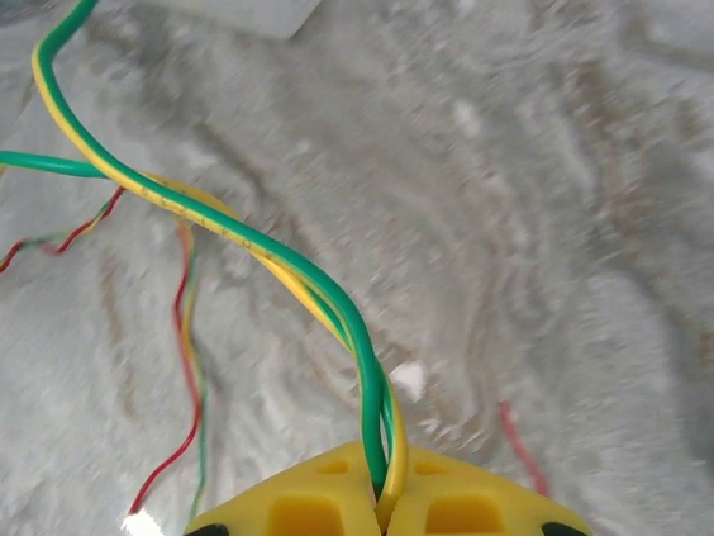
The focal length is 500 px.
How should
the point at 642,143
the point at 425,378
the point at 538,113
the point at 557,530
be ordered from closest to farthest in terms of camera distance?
the point at 557,530 < the point at 425,378 < the point at 642,143 < the point at 538,113

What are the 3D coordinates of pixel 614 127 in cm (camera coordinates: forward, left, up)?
(30.8, -16.4, 8.9)

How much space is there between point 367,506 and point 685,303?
256 mm

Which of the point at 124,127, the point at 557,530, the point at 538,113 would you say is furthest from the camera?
the point at 124,127

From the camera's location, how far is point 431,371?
0.267 metres

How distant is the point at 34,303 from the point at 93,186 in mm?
93

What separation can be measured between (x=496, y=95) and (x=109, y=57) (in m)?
0.327

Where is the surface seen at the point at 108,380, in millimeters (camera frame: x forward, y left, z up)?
(305, 152, -69)

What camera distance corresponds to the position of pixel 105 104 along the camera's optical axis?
40.9 cm

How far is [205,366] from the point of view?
295mm

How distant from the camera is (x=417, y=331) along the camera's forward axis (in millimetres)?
279

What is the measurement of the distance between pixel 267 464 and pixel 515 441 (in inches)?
5.17

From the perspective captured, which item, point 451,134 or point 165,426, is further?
point 451,134

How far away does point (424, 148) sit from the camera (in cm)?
32.9

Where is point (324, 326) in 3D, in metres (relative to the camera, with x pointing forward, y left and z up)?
(0.291, 0.019, -0.034)

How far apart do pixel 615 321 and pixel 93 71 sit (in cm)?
44.5

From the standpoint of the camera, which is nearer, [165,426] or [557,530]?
[557,530]

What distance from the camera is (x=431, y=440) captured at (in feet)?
0.829

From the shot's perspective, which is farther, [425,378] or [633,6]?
[633,6]

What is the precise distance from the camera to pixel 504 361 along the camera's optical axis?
26.2cm

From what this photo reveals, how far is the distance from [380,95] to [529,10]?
129 millimetres

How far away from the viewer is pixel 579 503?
22.7cm

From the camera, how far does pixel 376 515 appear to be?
67 mm
